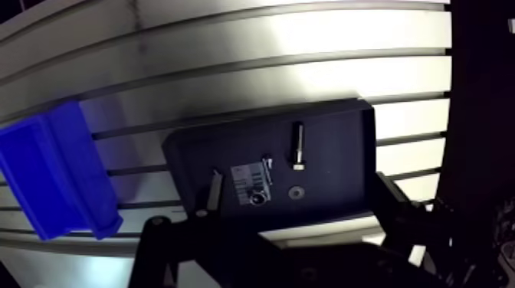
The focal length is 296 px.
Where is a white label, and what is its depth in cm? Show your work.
Pixel: (247, 181)
Edge pixels: (235, 186), (265, 180)
Size in the image = sqrt((265 - 235)^2 + (186 - 180)^2) = 31 px
True size ≈ 3.5 cm
Depth = focal length * true size / size in the image = 296 * 3.5 / 31 = 33.4 cm
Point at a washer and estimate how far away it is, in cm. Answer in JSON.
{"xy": [295, 192], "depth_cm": 32.6}
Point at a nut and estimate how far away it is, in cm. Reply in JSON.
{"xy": [259, 198], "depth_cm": 32.6}
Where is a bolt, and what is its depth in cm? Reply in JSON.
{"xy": [297, 146], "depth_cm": 29.1}
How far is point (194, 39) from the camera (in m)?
0.266
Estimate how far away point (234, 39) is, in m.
0.265
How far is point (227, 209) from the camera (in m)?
0.339
